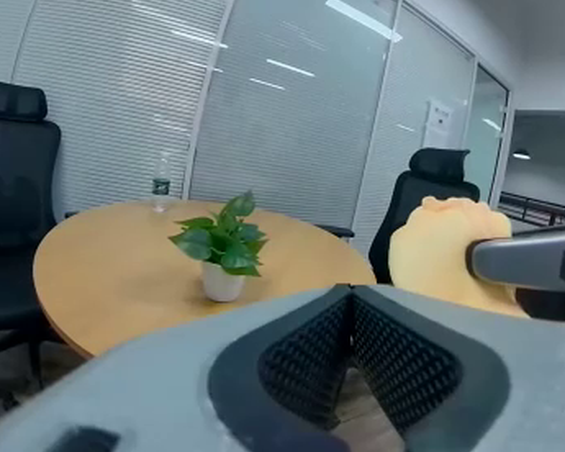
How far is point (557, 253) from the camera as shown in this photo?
8.0 cm

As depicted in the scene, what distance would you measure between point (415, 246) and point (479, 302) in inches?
2.22

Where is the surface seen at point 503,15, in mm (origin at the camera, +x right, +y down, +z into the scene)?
(2558, -2479, 1466)

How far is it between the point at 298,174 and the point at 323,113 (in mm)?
410

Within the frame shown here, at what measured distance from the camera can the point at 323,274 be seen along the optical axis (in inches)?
28.72

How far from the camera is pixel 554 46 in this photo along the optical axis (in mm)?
1249

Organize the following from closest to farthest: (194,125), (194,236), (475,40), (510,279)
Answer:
1. (510,279)
2. (194,236)
3. (194,125)
4. (475,40)

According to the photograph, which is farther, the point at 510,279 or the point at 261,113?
the point at 261,113

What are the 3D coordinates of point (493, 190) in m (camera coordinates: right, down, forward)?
(2.539, -0.314, 2.288)

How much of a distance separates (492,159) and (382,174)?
179.7 cm

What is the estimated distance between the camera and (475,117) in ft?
6.101

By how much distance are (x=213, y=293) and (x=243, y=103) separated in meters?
1.065

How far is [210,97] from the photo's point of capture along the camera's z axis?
1.209 meters

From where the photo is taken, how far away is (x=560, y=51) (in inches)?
47.07

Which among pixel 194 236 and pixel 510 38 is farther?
pixel 510 38

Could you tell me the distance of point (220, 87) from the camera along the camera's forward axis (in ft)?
3.944

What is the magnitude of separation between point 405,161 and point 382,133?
1.071ft

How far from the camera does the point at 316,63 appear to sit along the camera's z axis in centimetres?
127.3

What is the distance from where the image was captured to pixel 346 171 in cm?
157.7

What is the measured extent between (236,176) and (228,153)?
0.134 meters

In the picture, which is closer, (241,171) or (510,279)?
(510,279)

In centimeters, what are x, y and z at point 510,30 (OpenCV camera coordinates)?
(274.2, -237.0, 156.5)

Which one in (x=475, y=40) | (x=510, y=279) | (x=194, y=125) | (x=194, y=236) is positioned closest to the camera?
(x=510, y=279)
